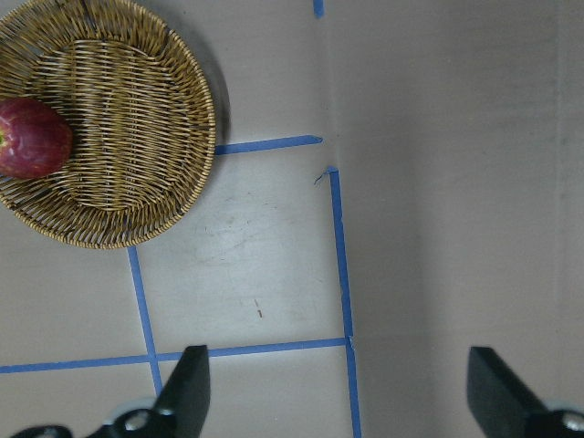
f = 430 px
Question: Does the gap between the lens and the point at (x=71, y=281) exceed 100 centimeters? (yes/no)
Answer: no

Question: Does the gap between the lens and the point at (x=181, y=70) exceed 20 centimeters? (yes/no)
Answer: yes

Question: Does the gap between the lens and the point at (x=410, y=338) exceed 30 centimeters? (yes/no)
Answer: yes

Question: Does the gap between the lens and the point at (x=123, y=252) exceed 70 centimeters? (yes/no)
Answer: no

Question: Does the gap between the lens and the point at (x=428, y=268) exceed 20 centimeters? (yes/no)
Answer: yes

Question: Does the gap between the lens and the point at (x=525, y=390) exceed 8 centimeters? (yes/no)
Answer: yes

